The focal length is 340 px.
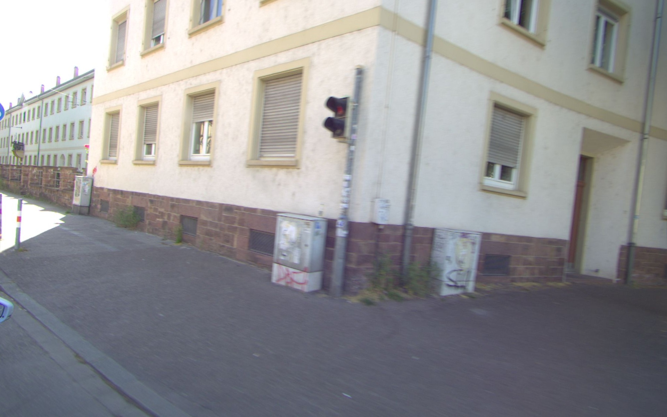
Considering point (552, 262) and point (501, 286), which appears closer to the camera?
point (501, 286)

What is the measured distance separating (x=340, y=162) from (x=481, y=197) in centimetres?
296

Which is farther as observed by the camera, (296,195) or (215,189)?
(215,189)

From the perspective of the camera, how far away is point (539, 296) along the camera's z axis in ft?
21.3

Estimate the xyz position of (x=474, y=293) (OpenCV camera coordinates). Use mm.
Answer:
(2440, 1271, 6007)

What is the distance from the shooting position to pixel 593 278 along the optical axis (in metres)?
8.79

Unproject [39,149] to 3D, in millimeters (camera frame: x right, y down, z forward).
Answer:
(-36328, -8039, 42077)

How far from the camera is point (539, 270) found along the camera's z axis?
24.5 ft

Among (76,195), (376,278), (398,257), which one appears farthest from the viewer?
(76,195)

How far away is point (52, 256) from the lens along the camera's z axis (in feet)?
20.0

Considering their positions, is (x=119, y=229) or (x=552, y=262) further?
(x=119, y=229)

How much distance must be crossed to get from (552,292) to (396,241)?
3.94 metres

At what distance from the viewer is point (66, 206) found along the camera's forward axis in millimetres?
13929

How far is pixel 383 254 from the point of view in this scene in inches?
208

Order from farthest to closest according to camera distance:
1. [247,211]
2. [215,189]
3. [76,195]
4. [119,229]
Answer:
1. [76,195]
2. [119,229]
3. [215,189]
4. [247,211]

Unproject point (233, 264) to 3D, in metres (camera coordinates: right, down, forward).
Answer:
(-1.95, 0.88, 6.63)

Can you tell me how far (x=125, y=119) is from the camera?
1054cm

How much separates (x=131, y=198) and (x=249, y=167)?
5419 mm

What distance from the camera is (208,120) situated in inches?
314

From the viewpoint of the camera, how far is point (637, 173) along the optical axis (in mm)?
8781

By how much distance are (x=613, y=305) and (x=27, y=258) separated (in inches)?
421

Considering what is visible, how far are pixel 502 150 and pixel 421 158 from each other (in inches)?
92.5

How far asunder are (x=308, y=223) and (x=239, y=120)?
3107mm
